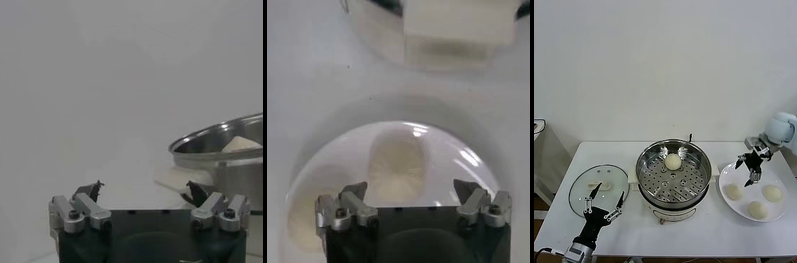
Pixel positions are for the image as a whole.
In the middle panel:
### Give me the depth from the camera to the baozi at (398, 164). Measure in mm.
339 mm.

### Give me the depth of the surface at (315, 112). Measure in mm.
355 mm.

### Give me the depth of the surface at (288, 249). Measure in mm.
315 mm.

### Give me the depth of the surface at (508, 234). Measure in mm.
138 mm.

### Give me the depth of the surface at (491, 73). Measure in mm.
366 mm.

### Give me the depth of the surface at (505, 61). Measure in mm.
369 mm.

